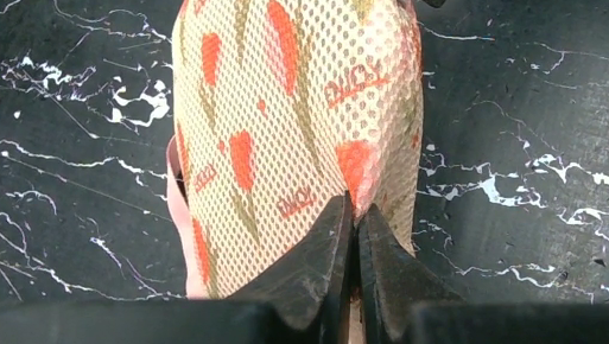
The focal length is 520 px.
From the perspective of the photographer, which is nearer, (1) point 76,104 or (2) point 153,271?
(2) point 153,271

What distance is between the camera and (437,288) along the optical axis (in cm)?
8.5

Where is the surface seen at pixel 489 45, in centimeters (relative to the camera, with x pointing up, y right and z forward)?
(7.1, 10.5, 27.7)

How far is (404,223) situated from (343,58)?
0.051 meters

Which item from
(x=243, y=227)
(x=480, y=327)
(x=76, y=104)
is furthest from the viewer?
(x=76, y=104)

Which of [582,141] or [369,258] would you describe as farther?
[582,141]

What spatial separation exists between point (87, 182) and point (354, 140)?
251 millimetres

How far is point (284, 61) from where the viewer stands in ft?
0.498

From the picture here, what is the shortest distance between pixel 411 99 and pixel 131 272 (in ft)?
0.792

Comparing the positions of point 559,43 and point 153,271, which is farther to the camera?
point 153,271

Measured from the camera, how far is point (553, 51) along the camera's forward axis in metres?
0.267

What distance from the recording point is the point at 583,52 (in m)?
0.262

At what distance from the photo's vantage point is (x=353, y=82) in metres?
0.133

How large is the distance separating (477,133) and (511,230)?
0.182 ft

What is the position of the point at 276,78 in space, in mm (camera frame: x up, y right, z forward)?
(28, -8, 155)

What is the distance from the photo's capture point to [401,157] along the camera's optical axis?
13.8 cm

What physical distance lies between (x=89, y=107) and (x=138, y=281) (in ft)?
0.381

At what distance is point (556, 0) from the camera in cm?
27.0

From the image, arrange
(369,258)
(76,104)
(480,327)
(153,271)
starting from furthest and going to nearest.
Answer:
1. (76,104)
2. (153,271)
3. (369,258)
4. (480,327)

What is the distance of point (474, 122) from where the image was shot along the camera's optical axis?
275 mm

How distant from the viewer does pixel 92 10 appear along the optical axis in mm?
353

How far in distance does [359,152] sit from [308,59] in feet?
0.103

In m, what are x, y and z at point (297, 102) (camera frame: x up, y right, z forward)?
(0.020, -0.002, 0.149)
